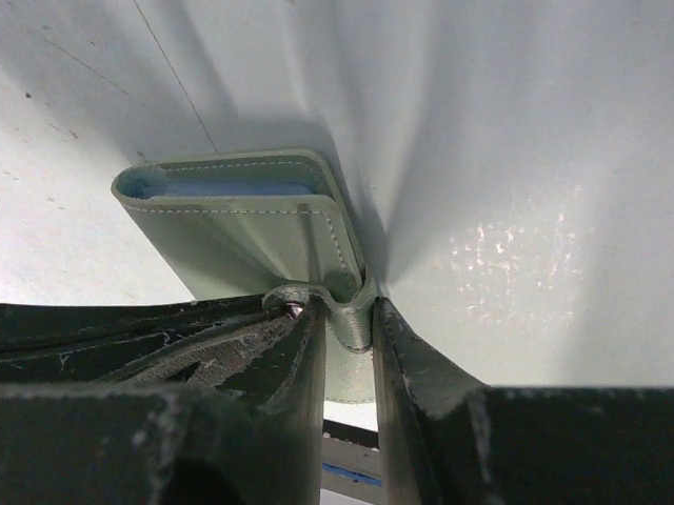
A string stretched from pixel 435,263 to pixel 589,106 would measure 6.1 cm.
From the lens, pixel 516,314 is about 13.8 cm away.
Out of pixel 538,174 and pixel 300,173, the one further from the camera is pixel 300,173.
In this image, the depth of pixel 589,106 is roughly 8.6 cm.
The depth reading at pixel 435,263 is 13.4 cm.
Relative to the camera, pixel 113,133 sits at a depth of 14.1 cm.
